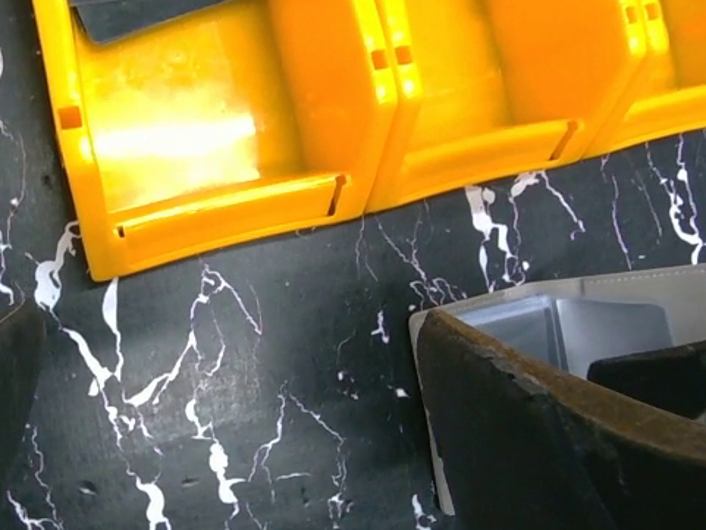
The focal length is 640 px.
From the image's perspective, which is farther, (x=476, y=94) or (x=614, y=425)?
(x=476, y=94)

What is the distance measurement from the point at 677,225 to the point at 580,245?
0.072 meters

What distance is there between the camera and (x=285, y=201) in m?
0.254

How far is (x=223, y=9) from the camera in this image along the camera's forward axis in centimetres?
28.3

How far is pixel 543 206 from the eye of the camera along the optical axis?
36.7 centimetres

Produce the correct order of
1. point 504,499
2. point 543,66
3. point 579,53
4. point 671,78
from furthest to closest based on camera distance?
point 671,78 > point 543,66 > point 579,53 > point 504,499

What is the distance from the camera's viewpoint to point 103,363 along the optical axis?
265mm

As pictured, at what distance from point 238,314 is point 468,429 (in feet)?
0.602

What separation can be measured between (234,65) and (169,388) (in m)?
0.151

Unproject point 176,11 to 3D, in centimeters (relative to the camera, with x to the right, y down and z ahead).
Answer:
(-7.7, -11.2, 26.7)

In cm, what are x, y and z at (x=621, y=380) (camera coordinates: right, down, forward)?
(11.8, 5.1, 31.1)

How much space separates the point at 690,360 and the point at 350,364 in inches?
5.53

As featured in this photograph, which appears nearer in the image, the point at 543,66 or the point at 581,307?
the point at 543,66

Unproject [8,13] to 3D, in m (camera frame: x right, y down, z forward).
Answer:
(-0.146, -0.107, 0.245)

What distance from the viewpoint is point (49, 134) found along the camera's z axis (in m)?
0.253

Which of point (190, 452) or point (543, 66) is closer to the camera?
point (190, 452)

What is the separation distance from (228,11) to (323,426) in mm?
202

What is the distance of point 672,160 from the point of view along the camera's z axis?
0.407 m

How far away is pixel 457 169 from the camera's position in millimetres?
294

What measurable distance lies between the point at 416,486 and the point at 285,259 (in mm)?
134

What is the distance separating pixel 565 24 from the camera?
12.16 inches

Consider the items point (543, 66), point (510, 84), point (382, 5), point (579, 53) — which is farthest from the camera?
point (510, 84)

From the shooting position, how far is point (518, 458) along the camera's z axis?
10.5cm
